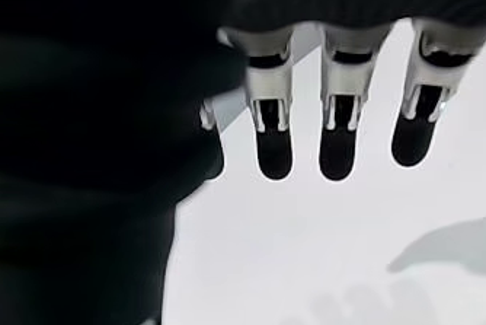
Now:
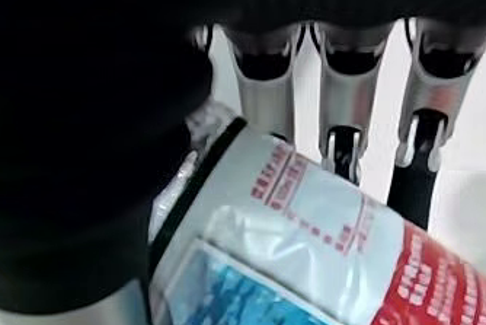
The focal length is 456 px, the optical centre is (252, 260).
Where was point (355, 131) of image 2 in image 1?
on the gripper
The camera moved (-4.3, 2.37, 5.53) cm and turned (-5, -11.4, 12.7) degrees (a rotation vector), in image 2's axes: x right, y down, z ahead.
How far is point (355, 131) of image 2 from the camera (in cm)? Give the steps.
Same point in image 1: it moves with the camera, so can't triangulate
Estimated depth ≈ 13.4 cm
